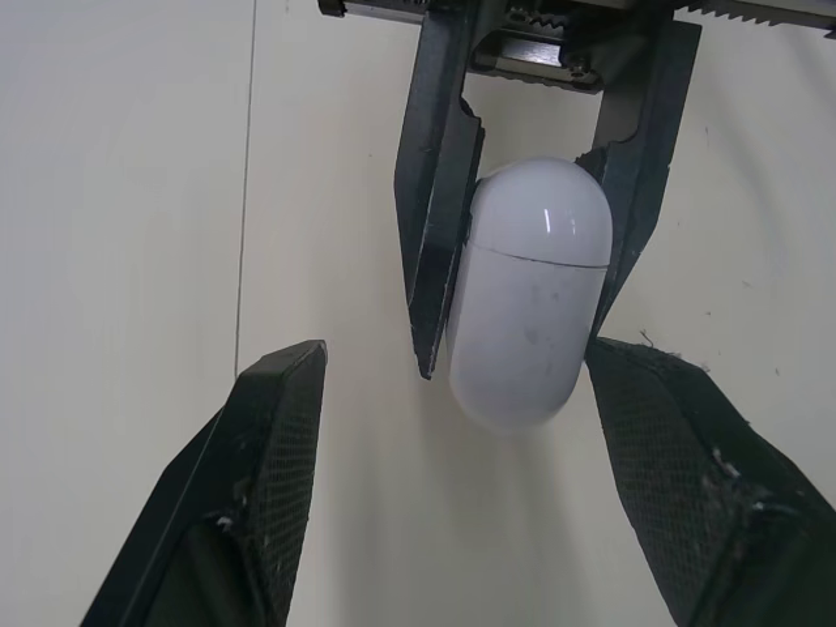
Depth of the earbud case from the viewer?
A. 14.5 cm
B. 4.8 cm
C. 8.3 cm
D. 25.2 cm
C.
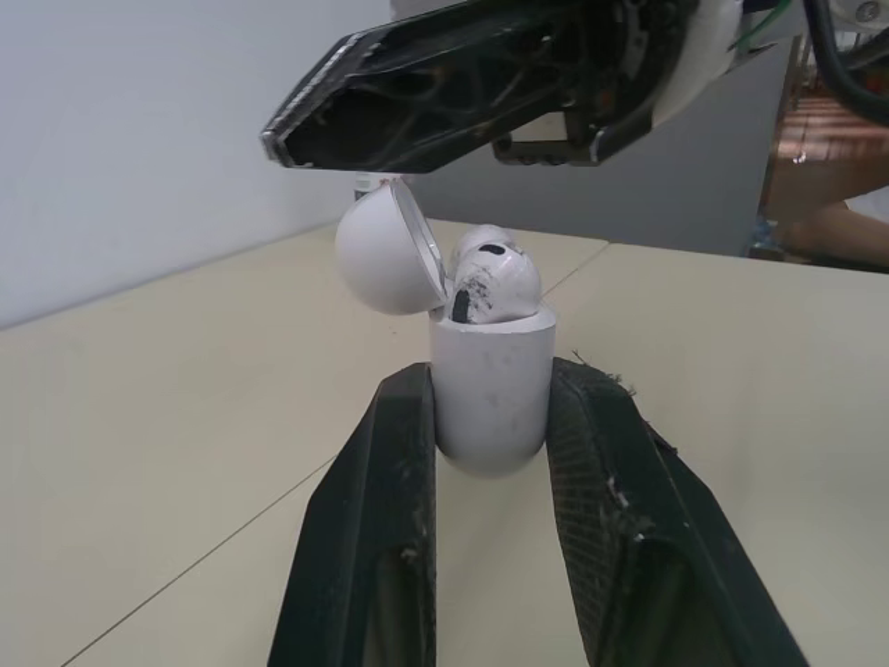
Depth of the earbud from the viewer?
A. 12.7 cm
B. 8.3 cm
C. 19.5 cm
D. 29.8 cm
B.
